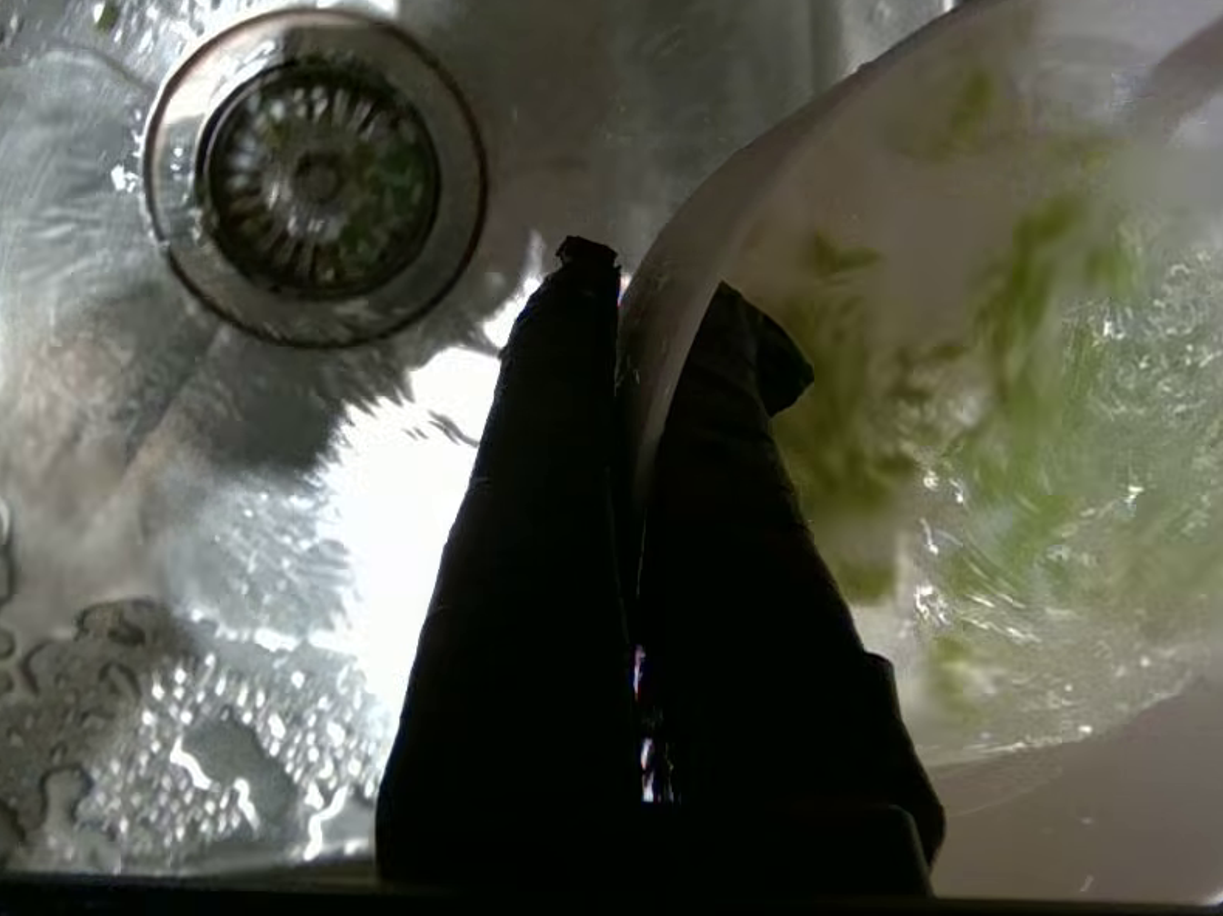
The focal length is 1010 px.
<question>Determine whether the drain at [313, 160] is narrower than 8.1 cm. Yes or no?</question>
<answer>No.</answer>
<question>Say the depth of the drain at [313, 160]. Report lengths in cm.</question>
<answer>Roughly 36.0 cm.</answer>
